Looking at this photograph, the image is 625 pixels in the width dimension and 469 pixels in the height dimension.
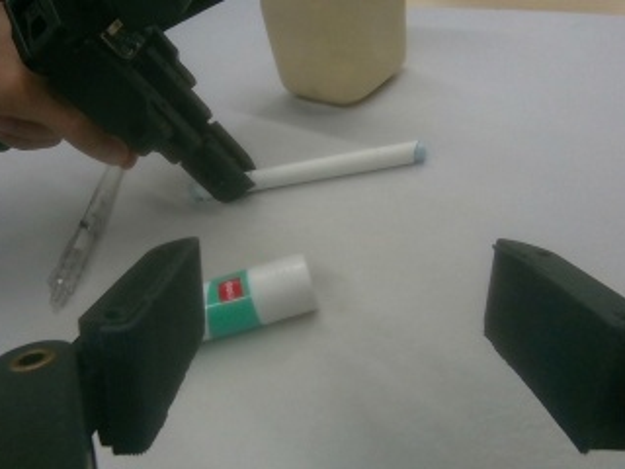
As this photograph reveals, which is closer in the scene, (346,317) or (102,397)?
(102,397)

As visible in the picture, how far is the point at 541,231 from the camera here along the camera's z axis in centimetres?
20.0

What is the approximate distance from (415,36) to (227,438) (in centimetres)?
37.1

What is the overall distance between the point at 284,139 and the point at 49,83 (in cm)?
15.3

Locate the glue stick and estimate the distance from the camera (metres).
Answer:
[264, 294], 0.177 metres

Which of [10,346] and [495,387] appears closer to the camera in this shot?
[495,387]

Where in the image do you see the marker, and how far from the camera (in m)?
(342, 163), 0.259 m

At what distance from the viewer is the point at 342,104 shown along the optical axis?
32.5 centimetres

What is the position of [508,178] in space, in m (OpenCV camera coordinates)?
(0.106, -0.030, 0.231)

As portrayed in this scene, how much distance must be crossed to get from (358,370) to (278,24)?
0.806 feet

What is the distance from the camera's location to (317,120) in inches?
12.41

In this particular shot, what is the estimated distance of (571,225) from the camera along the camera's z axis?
7.84 inches

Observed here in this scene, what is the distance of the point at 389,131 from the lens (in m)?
0.285

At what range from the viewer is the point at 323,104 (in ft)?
1.087

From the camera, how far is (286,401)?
0.540 feet

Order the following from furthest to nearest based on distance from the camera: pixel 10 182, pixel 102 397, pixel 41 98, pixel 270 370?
pixel 10 182 → pixel 41 98 → pixel 270 370 → pixel 102 397

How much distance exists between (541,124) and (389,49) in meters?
0.119

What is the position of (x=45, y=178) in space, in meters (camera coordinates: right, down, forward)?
(-0.212, -0.044, 0.332)

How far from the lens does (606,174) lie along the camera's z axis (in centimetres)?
21.9
